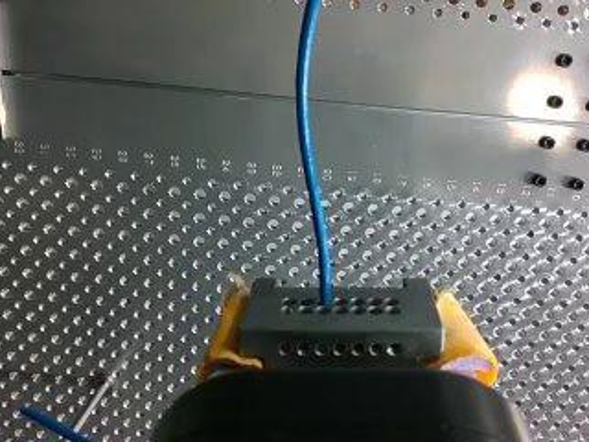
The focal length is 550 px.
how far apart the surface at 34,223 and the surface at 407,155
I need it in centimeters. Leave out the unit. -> 30.5
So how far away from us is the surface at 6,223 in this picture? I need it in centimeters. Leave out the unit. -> 46.6
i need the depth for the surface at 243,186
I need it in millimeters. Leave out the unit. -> 445
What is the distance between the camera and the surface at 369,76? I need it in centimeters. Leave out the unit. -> 41.5
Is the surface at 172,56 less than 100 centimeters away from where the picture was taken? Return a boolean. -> true
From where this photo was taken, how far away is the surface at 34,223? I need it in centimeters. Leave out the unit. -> 46.4
